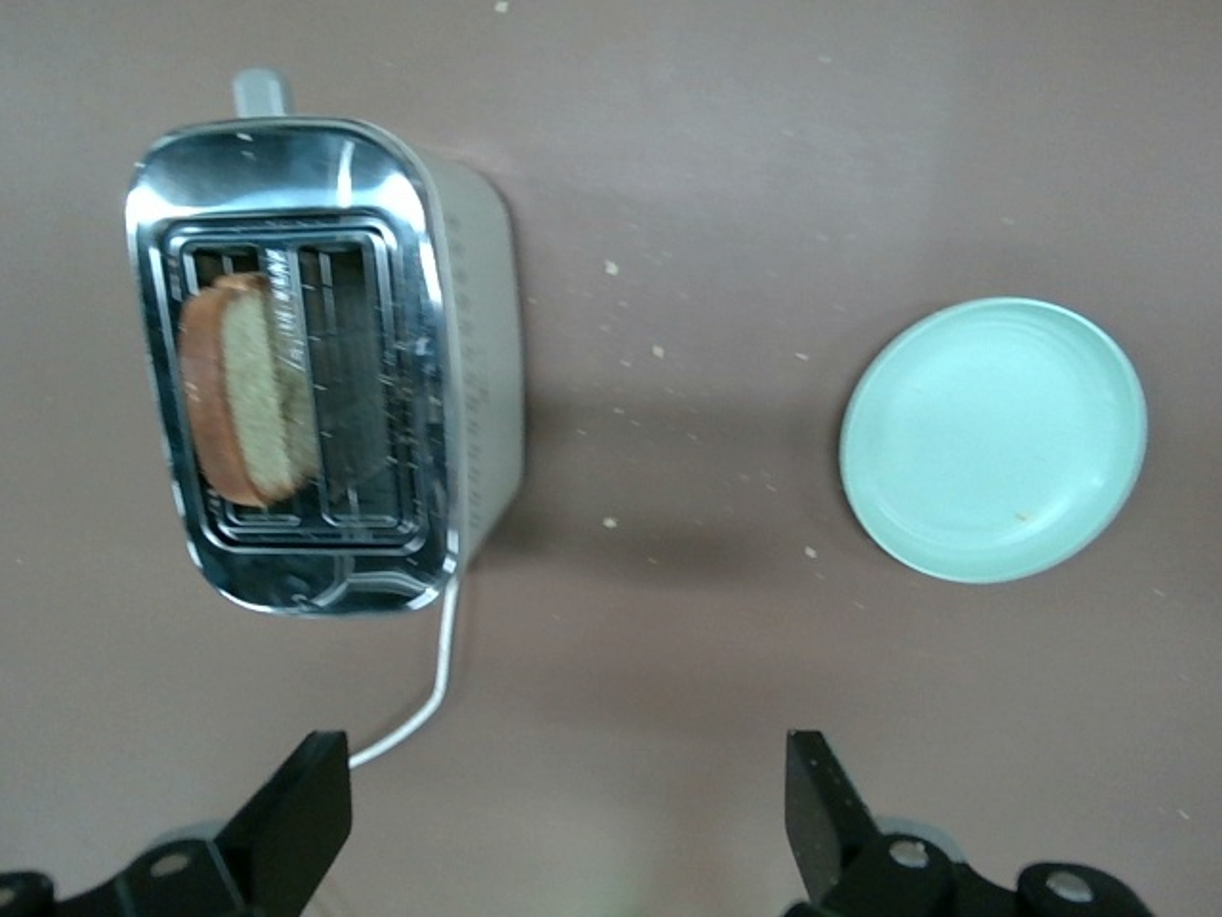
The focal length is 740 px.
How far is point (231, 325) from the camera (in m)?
0.325
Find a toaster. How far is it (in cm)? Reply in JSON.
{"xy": [379, 243], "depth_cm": 34.0}
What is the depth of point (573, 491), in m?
0.555
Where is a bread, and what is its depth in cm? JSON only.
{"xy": [243, 381], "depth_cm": 33.0}
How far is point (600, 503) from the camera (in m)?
0.556
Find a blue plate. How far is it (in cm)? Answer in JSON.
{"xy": [995, 430], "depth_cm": 51.4}
